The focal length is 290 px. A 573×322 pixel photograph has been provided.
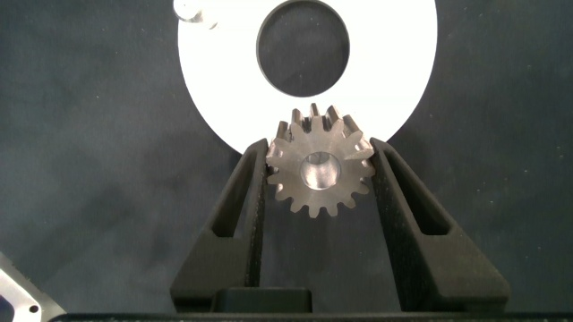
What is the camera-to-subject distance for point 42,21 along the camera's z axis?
17.5 centimetres

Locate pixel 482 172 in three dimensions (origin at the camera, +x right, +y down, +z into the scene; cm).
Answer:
(11.3, 0.6, 17.1)

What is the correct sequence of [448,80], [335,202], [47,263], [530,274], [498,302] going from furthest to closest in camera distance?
1. [47,263]
2. [530,274]
3. [448,80]
4. [335,202]
5. [498,302]

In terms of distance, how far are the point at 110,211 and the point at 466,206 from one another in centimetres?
23.9

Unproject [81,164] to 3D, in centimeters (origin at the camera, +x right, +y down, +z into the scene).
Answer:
(-14.4, 0.2, 19.9)

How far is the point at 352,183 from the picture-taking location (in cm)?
11.1

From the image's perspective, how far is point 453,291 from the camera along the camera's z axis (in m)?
0.06

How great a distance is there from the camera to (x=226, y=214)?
0.282 feet

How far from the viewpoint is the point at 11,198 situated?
213 millimetres

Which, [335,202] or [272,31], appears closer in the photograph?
[335,202]

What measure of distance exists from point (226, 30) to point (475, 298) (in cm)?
15.7

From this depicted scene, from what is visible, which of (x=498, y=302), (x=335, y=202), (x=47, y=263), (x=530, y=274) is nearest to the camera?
(x=498, y=302)

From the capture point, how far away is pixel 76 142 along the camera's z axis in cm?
19.5

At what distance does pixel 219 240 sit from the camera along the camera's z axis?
7.5 centimetres

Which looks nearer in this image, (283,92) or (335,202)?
(335,202)

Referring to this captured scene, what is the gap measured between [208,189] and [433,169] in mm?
142

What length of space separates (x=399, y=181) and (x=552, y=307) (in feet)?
0.61

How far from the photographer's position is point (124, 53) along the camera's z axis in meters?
0.17

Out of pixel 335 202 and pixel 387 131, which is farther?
pixel 387 131

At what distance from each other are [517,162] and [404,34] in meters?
0.10

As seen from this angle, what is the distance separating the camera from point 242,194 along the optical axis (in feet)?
0.31

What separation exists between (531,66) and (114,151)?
253mm

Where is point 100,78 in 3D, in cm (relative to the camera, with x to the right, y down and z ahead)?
(-11.9, -5.2, 18.0)
